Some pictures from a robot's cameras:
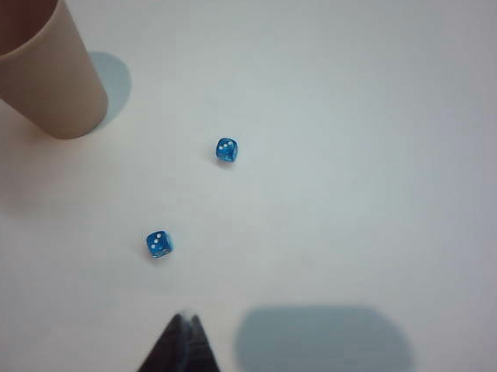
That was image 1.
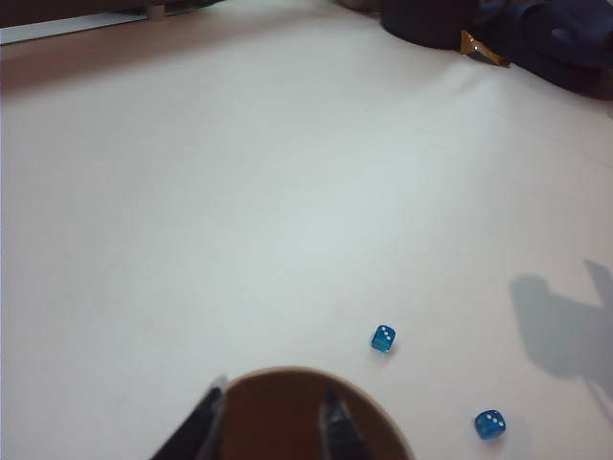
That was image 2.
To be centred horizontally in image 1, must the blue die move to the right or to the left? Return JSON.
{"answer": "right"}
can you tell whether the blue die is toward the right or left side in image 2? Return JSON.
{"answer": "right"}
